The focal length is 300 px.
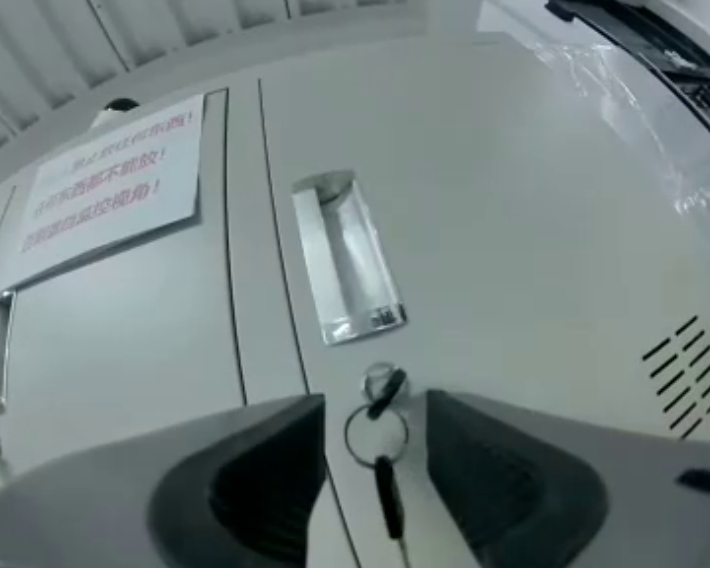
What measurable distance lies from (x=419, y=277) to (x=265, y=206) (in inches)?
4.09

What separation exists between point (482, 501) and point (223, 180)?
21.8 centimetres

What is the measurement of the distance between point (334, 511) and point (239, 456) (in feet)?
0.297

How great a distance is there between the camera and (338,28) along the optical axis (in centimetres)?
90.6

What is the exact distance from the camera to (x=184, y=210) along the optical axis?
0.595 feet

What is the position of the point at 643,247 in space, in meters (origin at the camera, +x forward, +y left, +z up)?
(0.147, -0.192, 0.020)

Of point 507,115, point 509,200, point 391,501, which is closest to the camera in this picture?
point 391,501

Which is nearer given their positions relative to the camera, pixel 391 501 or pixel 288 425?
pixel 288 425

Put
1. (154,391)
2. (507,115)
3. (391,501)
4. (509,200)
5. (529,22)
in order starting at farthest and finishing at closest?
(529,22)
(507,115)
(509,200)
(154,391)
(391,501)

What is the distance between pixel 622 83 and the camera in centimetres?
32.8

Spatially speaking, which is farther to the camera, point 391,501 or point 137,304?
point 137,304

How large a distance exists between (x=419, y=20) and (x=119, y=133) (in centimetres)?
122.9

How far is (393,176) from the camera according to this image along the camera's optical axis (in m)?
0.180

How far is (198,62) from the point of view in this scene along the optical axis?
0.905 meters

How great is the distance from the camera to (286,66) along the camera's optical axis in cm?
24.2

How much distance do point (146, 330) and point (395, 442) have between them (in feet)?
0.480

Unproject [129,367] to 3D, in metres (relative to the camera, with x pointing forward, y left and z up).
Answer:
(0.147, 0.128, -0.049)

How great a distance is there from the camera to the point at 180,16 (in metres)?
0.827

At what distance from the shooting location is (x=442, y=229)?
16.3 cm

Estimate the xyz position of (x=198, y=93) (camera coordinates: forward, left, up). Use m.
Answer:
(0.239, 0.156, 0.180)

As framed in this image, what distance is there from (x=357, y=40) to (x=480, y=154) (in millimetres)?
1157

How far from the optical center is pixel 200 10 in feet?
2.729

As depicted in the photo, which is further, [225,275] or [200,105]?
[200,105]
